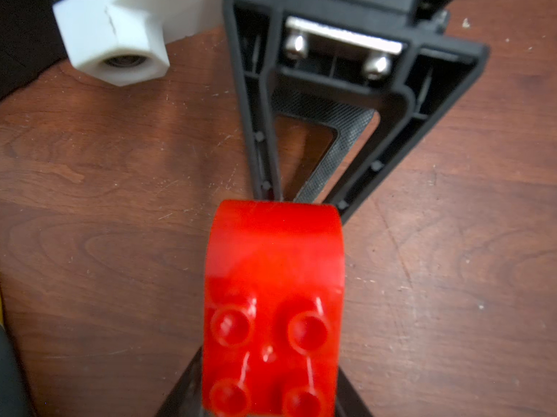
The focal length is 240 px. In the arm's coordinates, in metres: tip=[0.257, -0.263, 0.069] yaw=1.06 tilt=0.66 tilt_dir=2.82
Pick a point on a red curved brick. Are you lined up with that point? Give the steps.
Red curved brick: pixel (271, 290)
Going straight down, the gripper lands at: (264, 350)
Offset right in the image ≈ 0.006 m
Offset up in the image ≈ 0.025 m
Image right, in the arm's axes = (cos(yaw), sin(yaw)) = (cos(1.06), sin(1.06)) = (0.489, 0.872)
Image up, in the arm's axes = (-sin(yaw), cos(yaw)) = (-0.872, 0.489)
Move = offset right * image right + offset up * image up = 0.006 * (0.489, 0.872) + 0.025 * (-0.872, 0.489) = (-0.019, 0.017) m
New position = tip + move = (0.257, -0.263) + (-0.019, 0.017) = (0.238, -0.246) m
Length of the move = sqrt((-0.019)^2 + 0.017^2) = 0.025 m
Lined up (within 0.02 m)? 0.025 >= 0.02, so no
